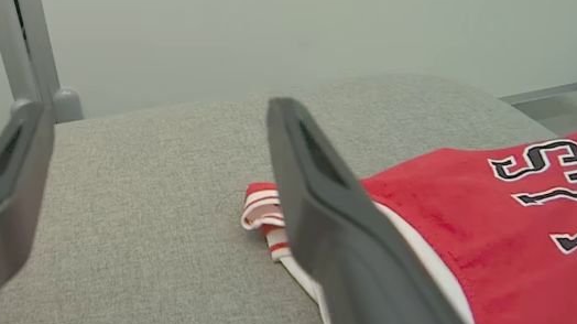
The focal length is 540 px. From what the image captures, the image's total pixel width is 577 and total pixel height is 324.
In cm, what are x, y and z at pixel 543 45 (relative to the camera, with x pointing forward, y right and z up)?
(98.5, 40.2, 19.2)

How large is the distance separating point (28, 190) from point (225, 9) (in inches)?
28.03

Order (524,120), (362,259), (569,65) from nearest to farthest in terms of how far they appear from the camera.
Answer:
(362,259)
(524,120)
(569,65)

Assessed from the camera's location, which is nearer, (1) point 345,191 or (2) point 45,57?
(1) point 345,191

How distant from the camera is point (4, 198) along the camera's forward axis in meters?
0.079

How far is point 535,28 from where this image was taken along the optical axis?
0.960m

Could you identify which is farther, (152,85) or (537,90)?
(537,90)

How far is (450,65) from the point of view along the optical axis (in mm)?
944

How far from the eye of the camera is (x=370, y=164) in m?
0.396

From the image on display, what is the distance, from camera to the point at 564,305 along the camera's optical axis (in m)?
0.261

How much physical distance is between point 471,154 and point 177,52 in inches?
20.04

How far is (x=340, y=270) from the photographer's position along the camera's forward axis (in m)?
0.083

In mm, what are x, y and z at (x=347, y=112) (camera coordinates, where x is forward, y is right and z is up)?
(458, 45, 39)

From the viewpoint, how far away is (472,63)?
3.145 feet

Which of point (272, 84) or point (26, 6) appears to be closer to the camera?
point (26, 6)

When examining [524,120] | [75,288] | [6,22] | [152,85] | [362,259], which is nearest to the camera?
[362,259]

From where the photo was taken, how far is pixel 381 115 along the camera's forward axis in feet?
1.493

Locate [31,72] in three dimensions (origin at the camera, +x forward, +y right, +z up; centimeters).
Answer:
(70.4, -35.6, 12.0)

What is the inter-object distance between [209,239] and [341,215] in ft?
0.800

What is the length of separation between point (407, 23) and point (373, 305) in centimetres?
85.0

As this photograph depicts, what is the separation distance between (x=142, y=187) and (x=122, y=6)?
1.424ft

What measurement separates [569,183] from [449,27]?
613 millimetres

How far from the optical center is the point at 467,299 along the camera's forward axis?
27.2 cm
